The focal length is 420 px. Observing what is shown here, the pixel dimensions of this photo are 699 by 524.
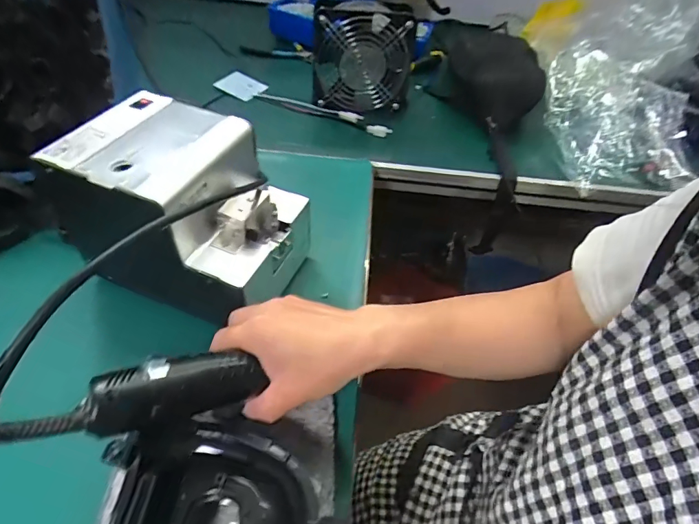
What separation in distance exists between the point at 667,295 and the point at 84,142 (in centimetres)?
40.9

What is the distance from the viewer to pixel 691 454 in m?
0.197

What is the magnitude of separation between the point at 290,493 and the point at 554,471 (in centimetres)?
16.7

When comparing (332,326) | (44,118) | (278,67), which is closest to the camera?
(332,326)

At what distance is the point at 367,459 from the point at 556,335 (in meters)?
0.331

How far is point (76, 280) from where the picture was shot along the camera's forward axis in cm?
23.2

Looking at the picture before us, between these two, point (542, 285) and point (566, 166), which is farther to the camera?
point (566, 166)

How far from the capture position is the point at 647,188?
0.579m

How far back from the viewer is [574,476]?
24.5cm

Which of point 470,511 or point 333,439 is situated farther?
point 470,511

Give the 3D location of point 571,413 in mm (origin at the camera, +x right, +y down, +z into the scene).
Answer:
(138, 95, 261)

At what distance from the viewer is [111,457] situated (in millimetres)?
268

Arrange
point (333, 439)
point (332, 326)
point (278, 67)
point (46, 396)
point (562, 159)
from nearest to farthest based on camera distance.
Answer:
point (332, 326) < point (333, 439) < point (46, 396) < point (562, 159) < point (278, 67)

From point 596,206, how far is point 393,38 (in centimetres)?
39.1

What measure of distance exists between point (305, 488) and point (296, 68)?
0.756m

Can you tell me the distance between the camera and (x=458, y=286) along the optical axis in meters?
1.204

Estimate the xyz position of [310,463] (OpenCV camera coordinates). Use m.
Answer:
(-0.028, 0.146, 0.303)

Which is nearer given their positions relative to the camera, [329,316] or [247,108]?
[329,316]

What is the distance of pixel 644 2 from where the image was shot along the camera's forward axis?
67.2cm

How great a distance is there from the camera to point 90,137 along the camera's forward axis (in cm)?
33.3

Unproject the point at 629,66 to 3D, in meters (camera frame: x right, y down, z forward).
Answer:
(0.406, -0.284, 0.607)

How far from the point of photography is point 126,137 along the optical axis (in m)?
0.346

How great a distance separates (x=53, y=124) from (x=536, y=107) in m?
0.657
